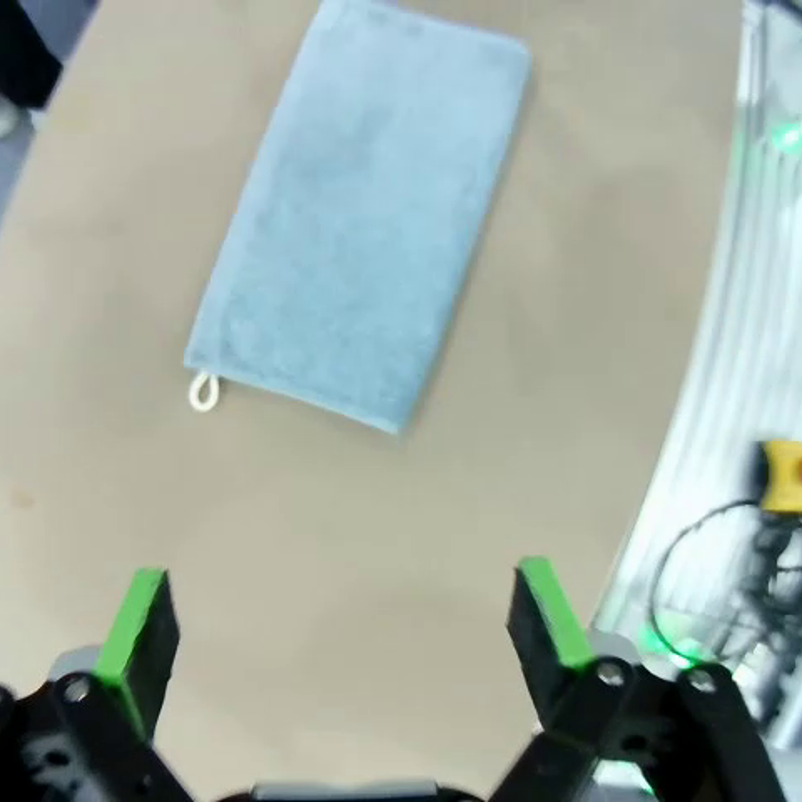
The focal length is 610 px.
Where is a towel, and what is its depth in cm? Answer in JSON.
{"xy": [361, 219], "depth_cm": 45.3}
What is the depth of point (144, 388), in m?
0.464
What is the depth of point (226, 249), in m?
0.455
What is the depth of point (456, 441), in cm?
46.5
